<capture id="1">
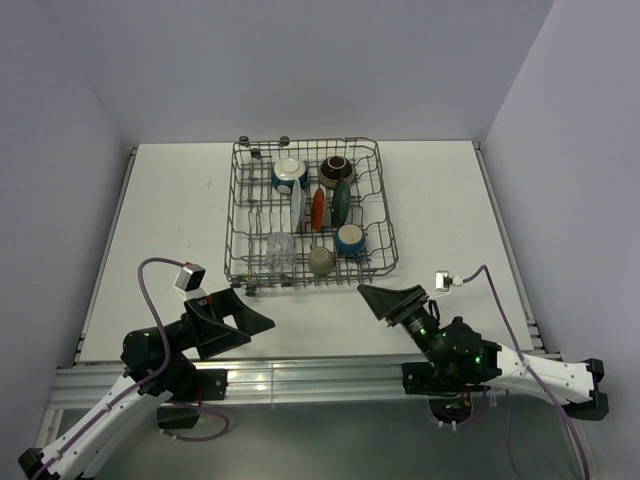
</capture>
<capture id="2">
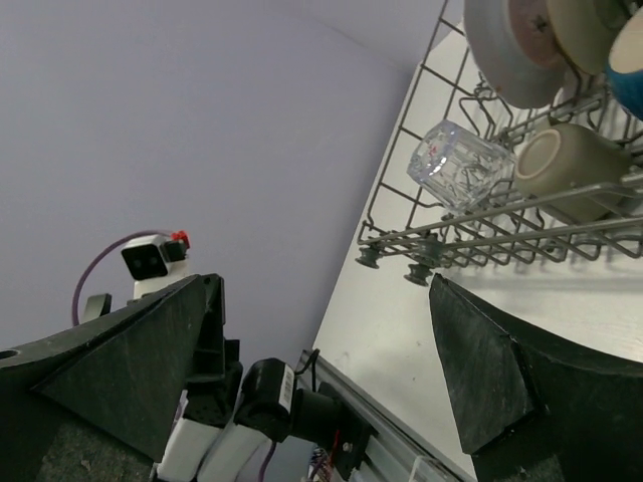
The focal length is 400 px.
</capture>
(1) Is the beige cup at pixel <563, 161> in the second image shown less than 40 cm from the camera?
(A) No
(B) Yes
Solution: (B) Yes
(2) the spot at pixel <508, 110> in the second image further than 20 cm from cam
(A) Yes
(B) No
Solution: (A) Yes
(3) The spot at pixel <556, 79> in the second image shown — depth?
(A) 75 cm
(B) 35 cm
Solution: (B) 35 cm
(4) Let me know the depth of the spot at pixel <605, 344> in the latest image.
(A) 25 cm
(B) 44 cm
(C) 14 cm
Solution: (A) 25 cm
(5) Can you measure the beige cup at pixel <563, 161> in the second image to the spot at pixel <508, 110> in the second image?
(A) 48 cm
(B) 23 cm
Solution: (B) 23 cm
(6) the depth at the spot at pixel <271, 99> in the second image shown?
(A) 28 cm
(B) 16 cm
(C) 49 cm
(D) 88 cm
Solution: (D) 88 cm
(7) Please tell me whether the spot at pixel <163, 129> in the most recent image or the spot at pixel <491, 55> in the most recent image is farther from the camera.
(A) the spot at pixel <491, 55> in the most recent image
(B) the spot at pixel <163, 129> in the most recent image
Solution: (B) the spot at pixel <163, 129> in the most recent image
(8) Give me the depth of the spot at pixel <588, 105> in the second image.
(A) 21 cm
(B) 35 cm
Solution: (B) 35 cm
